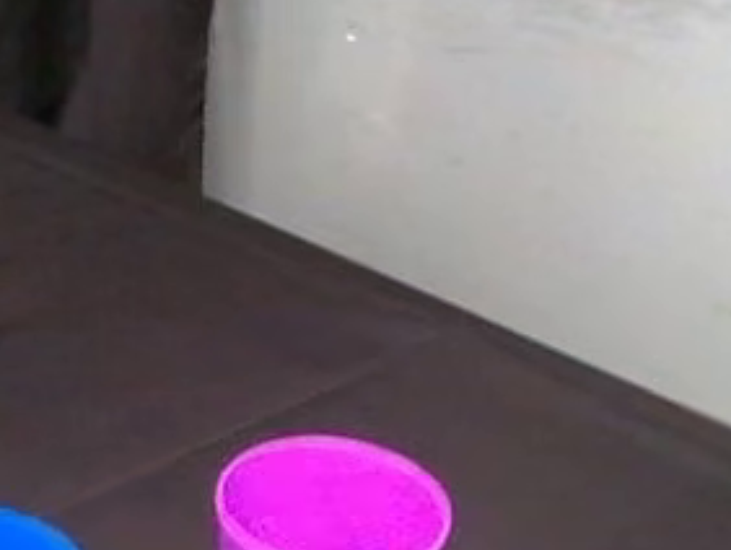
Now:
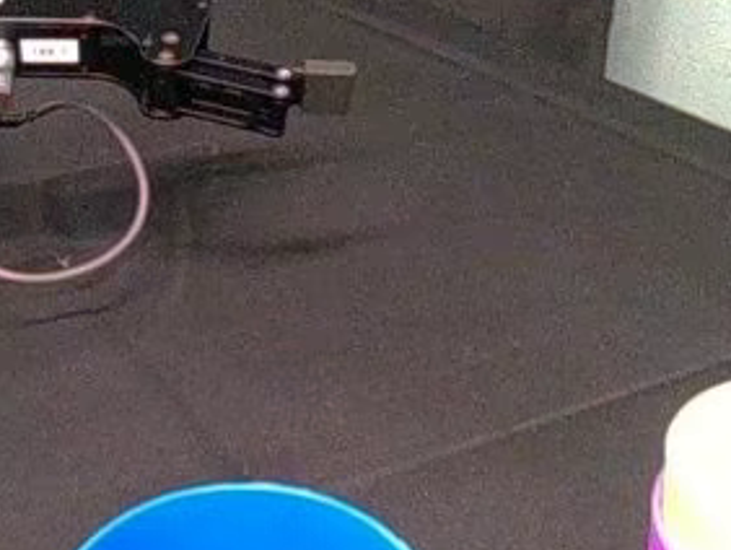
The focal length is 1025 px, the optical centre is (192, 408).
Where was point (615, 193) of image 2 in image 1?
[205, 286]
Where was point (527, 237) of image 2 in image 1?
[140, 324]
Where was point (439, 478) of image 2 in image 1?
[84, 513]
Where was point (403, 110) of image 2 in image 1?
[32, 222]
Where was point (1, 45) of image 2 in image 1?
out of view
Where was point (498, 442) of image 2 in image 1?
[127, 482]
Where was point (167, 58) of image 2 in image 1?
out of view
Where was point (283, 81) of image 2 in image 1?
out of view
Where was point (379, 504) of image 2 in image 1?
hidden
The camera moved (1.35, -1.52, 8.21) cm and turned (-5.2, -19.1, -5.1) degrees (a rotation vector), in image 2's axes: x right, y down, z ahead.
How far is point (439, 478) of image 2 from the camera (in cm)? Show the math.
Match in image 1: (84, 513)
Lens distortion: small
With the camera's turn undone = (84, 513) rotated by (5.2, 19.1, 5.1) degrees = (425, 425)
Disparity in y = 425 - 478 = -53 px
Pixels from centre = 425 - 408 = 17 px
Depth = (focal length × move down - pixels from centre × move ahead) / disparity = (1025 × (-1.52) - 17 × 8.21) / (-53) = (-1558 - 139.57) / (-53) = -1697.57 / (-53) = 32.0 cm
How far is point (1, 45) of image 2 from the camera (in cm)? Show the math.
Match in image 1: out of view, so can't triangulate
Estimated depth ≈ 36.7 cm
